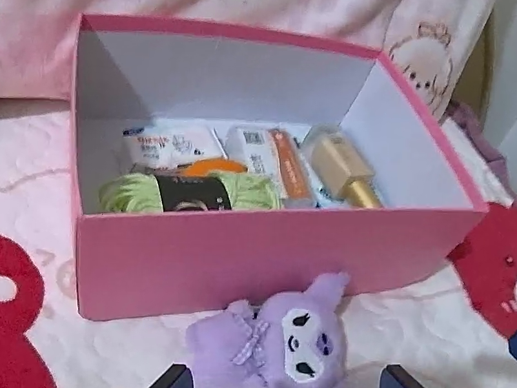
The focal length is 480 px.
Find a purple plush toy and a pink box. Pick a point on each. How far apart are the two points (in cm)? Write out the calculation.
Purple plush toy: pixel (282, 354), depth ≈ 29.6 cm
Pink box: pixel (142, 69), depth ≈ 37.0 cm
Offset in the image plane ≈ 24.9 cm
Depth offset = 37.0 - 29.6 = 7.4 cm
Straight-line distance = sqrt(offset in the image plane^2 + depth offset^2) = sqrt(24.9^2 + 7.4^2) = 26.0 cm
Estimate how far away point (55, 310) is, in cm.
29.4
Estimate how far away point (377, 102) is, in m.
0.44
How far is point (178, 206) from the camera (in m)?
0.28
